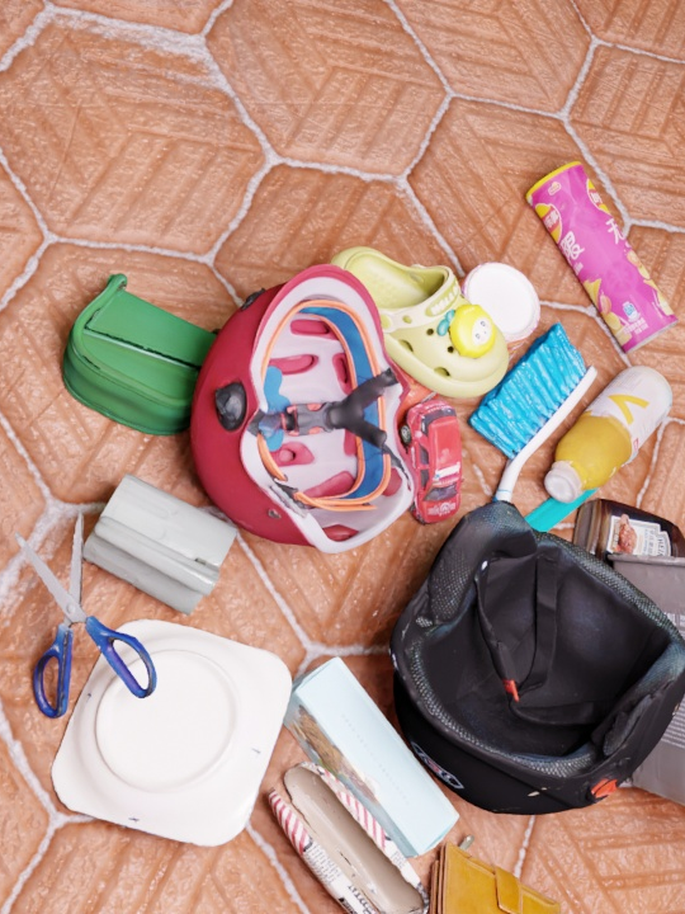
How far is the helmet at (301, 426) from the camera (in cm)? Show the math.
Edges: (324, 263), (324, 551)
Actual size ≈ 24.7 cm
Size in pixels = 551 − 263 = 288 px
Focal length ≈ 1160 px
Distance = focal length × actual size / size in pixels = 1160 × 24.7 / 288 = 99.5 cm
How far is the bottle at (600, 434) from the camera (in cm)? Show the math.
Edges: (661, 374), (554, 499)
Actual size ≈ 17.0 cm
Size in pixels = √((661 − 554)² + (499 − 374)²) = 165 px
Distance = focal length × actual size / size in pixels = 1160 × 17.0 / 165 = 119.5 cm
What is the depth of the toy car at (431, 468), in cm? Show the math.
Edges: (425, 399), (445, 520)
Actual size ≈ 11.6 cm
Size in pixels = √((445 − 425)² + (520 − 399)²) = 123 px
Distance = focal length × actual size / size in pixels = 1160 × 11.6 / 123 = 109.4 cm
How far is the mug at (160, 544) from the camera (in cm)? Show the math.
Edges: (101, 511), (219, 576)
Actual size ≈ 10.9 cm
Size in pixels = √((219 − 101)² + (576 − 511)²) = 135 px
Distance = focal length × actual size / size in pixels = 1160 × 10.9 / 135 = 93.7 cm
